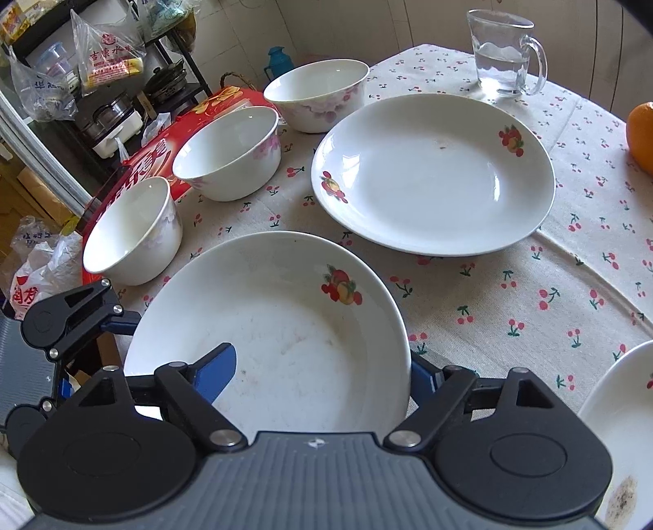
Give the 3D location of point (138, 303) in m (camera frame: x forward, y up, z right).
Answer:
(0.242, -0.021, -0.162)

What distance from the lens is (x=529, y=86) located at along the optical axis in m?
0.25

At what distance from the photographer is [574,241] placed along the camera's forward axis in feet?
0.51

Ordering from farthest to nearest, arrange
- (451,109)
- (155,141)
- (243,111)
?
(155,141) → (243,111) → (451,109)

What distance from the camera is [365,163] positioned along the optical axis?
240 mm

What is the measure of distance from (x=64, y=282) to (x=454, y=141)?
0.77 m

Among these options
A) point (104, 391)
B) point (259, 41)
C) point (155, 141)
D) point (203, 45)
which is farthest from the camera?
point (259, 41)

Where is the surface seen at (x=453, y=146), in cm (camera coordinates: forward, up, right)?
(22.7, 11.7, 11.9)

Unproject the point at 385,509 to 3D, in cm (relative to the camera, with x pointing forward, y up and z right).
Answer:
(3.8, -3.7, 1.1)

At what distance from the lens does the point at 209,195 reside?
0.825 feet

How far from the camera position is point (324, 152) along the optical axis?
0.23 m

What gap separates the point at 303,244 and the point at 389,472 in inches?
5.06

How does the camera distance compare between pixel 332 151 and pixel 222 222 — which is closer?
pixel 332 151

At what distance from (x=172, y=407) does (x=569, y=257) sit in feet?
0.76

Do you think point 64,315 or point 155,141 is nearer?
point 64,315

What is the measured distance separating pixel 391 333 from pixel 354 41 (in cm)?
154.4

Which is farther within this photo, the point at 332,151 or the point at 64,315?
the point at 332,151

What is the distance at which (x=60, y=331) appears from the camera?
15.6 cm

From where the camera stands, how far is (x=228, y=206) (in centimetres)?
26.9

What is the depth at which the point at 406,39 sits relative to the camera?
3.029 ft

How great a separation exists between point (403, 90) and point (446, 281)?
25.9 centimetres

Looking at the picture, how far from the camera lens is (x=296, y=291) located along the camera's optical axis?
0.563ft

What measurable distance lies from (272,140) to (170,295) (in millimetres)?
149
